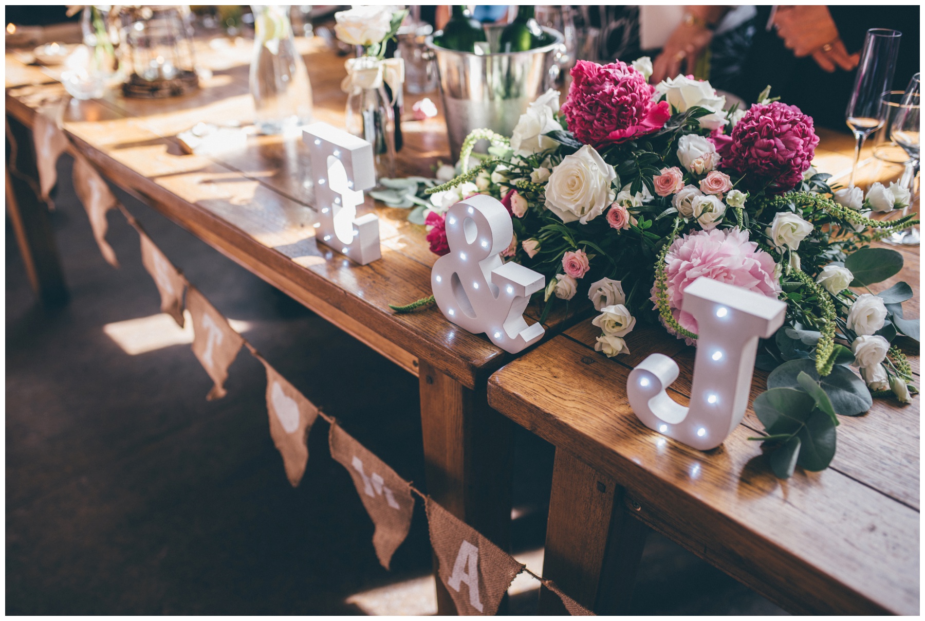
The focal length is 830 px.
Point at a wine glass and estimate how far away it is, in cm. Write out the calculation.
Pixel: (870, 87)
Edges: (850, 185), (883, 28)
Size in the image = √((883 - 850)² + (185 - 28)²) = 160 px
Physical size ≈ 21.1 cm
Distance from the camera = focal length · physical size / size in the image = 830 · 21.1 / 160 = 109.5 cm
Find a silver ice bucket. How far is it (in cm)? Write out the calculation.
Pixel: (492, 85)
Edges: (443, 111), (563, 40)
Size in the image = √((563 - 443)² + (111 - 40)²) = 139 px
Physical size ≈ 19.2 cm
Distance from the camera = focal length · physical size / size in the image = 830 · 19.2 / 139 = 114.6 cm
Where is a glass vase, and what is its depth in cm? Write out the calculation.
Pixel: (277, 74)
Edges: (269, 4), (285, 133)
Size in the image = √((285 - 269)² + (133 - 4)²) = 130 px
Physical size ≈ 21.7 cm
Distance from the camera = focal length · physical size / size in the image = 830 · 21.7 / 130 = 138.5 cm
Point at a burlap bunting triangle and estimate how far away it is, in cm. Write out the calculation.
Pixel: (375, 491)
Edges: (335, 423), (402, 542)
Size in the image = √((402 - 335)² + (542 - 423)²) = 137 px
Physical size ≈ 17.3 cm
Distance from the camera = focal length · physical size / size in the image = 830 · 17.3 / 137 = 104.8 cm
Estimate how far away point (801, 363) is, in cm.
80.0
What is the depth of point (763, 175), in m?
0.85
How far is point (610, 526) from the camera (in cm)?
84.0
